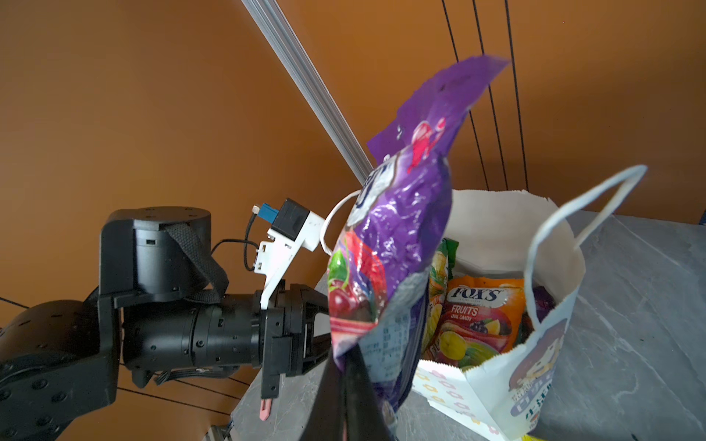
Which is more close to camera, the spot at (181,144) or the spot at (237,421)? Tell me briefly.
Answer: the spot at (181,144)
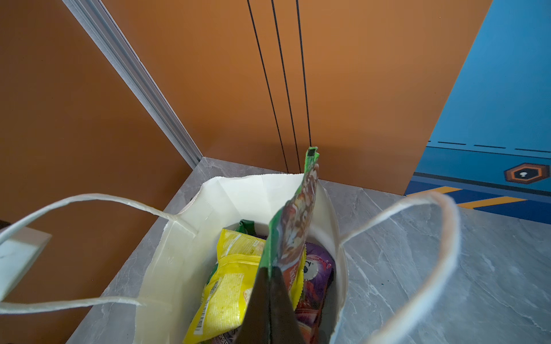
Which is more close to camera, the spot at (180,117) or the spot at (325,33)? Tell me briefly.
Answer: the spot at (325,33)
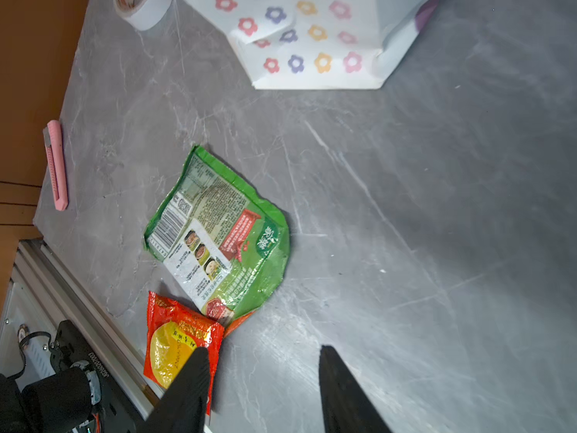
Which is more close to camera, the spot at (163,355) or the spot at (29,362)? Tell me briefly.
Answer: the spot at (163,355)
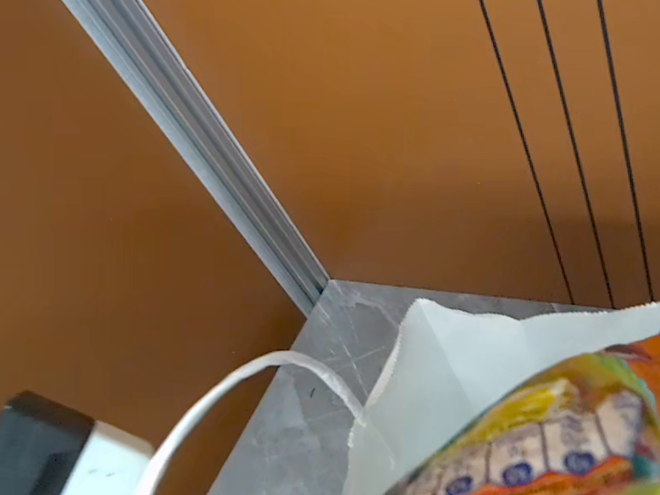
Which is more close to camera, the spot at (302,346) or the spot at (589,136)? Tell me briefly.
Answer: the spot at (589,136)
